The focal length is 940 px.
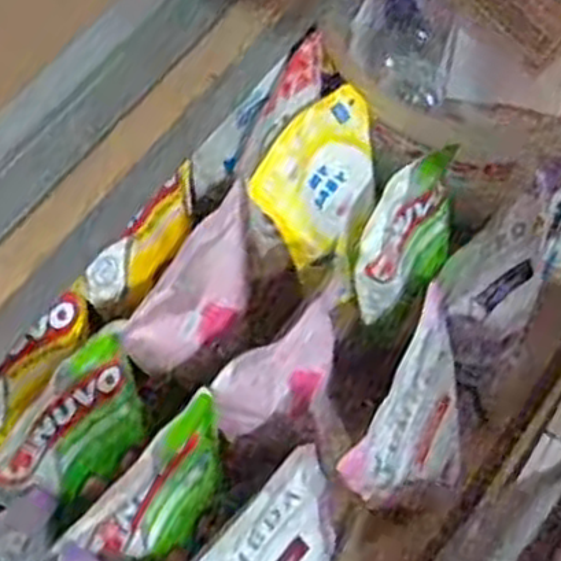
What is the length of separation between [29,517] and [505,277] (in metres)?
0.367

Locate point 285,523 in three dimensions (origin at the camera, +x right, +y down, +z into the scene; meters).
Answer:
(0.004, 0.152, 0.612)

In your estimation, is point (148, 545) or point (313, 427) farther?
point (313, 427)

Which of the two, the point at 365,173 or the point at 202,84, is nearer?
the point at 202,84

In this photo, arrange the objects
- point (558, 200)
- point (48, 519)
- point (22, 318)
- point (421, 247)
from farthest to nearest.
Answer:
point (558, 200)
point (421, 247)
point (48, 519)
point (22, 318)

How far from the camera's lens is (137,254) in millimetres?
735

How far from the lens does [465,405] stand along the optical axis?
2.470 feet

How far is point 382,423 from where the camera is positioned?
607mm

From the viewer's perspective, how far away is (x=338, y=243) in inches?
29.27

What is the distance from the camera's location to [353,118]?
0.703m

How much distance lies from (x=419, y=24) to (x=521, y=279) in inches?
9.77

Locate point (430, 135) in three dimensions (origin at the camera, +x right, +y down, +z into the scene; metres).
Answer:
(0.113, -0.110, 0.703)

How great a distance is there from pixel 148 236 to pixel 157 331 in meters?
0.081

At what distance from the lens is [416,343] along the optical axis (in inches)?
24.34

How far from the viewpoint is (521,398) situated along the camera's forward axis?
2.548 feet

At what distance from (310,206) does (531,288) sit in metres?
0.189

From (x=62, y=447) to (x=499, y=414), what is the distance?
342 millimetres

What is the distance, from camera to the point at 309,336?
689 millimetres

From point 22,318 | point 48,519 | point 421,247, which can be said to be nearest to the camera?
point 22,318

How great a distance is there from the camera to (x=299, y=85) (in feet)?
2.396

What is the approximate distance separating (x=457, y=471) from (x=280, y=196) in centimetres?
25.3

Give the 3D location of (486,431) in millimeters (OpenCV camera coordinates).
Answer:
(166, 121, 762)
